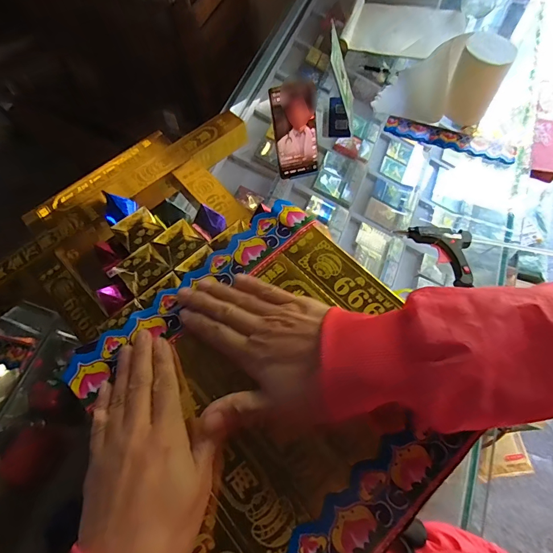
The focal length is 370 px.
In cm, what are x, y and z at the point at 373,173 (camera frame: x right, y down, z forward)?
(21.7, -23.1, 82.4)

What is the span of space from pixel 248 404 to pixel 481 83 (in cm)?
68.5

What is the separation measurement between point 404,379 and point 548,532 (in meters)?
1.297

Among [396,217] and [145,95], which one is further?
[145,95]

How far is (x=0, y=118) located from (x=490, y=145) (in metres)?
1.848

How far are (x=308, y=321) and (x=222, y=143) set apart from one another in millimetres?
378

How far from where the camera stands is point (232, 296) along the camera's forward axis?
31.5cm

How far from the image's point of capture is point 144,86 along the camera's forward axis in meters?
1.302

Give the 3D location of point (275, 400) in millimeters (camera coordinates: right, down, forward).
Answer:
(-1, 87, 259)

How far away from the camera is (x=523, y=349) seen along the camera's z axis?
0.211 metres

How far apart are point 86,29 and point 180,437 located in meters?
1.444

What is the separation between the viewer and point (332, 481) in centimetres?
26.2

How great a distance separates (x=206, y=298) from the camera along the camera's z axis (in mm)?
316

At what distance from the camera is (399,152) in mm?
869

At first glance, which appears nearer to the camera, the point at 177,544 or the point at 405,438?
the point at 177,544

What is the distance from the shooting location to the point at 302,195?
76.8 centimetres

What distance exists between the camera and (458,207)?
859 millimetres

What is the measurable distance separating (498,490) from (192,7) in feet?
5.416

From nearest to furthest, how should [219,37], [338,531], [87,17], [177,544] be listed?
[177,544] < [338,531] < [219,37] < [87,17]

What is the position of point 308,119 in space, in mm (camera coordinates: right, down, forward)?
(52, -261, 613)

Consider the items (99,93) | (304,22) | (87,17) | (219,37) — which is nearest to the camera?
(304,22)

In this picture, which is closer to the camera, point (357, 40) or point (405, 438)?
point (405, 438)

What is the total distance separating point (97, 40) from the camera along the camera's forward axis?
1.229 m
